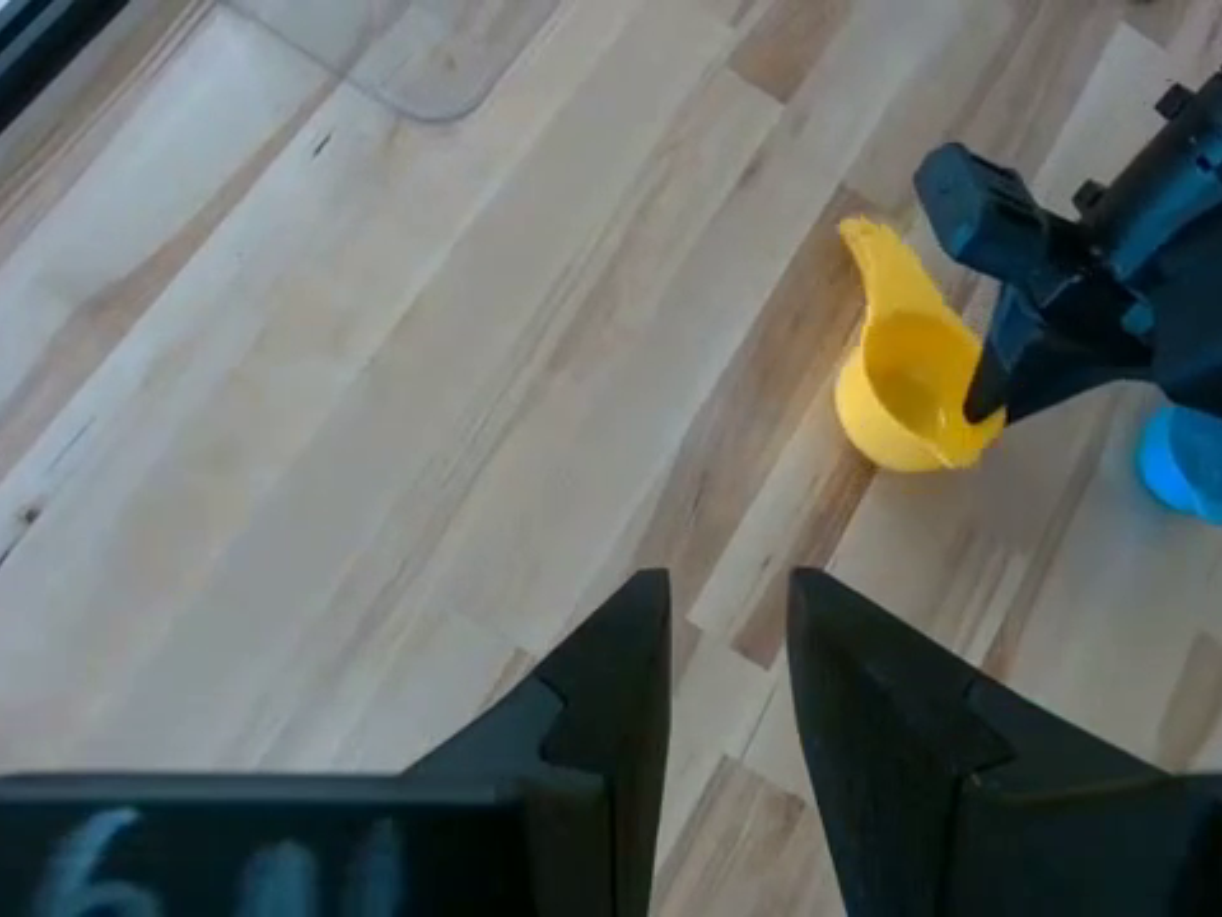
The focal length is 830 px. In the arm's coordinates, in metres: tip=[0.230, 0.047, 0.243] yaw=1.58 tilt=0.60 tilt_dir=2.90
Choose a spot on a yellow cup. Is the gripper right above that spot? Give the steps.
Yellow cup: pixel (907, 368)
Going straight down, the gripper lands at: (589, 644)
Offset right in the image ≈ 0.140 m
Offset up in the image ≈ 0.122 m
Image right, in the arm's axes = (cos(yaw), sin(yaw)) = (cos(1.58), sin(1.58)) = (-0.009, 1.000)
Image up, in the arm's axes = (-sin(yaw), cos(yaw)) = (-1.000, -0.009)
Move = offset right × image right + offset up × image up = 0.140 × (-0.009, 1.000) + 0.122 × (-1.000, -0.009) = (-0.123, 0.139) m
Target = tip + move = (0.230, 0.047) + (-0.123, 0.139) = (0.107, 0.186) m
Distance to move = √((-0.123)² + 0.139²) = 0.186 m
Lined up (within 0.02 m)? 0.186 ≥ 0.02, so no
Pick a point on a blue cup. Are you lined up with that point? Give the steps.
Blue cup: pixel (1207, 467)
Going straight down, the gripper lands at: (589, 644)
Offset right in the image ≈ 0.303 m
Offset up in the image ≈ 0.084 m
Image right, in the arm's axes = (cos(yaw), sin(yaw)) = (cos(1.58), sin(1.58)) = (-0.009, 1.000)
Image up, in the arm's axes = (-sin(yaw), cos(yaw)) = (-1.000, -0.009)
Move = offset right × image right + offset up × image up = 0.303 × (-0.009, 1.000) + 0.084 × (-1.000, -0.009) = (-0.087, 0.302) m
Target = tip + move = (0.230, 0.047) + (-0.087, 0.302) = (0.143, 0.349) m
Distance to move = √((-0.087)² + 0.302²) = 0.314 m
Lined up (within 0.02 m)? 0.314 ≥ 0.02, so no
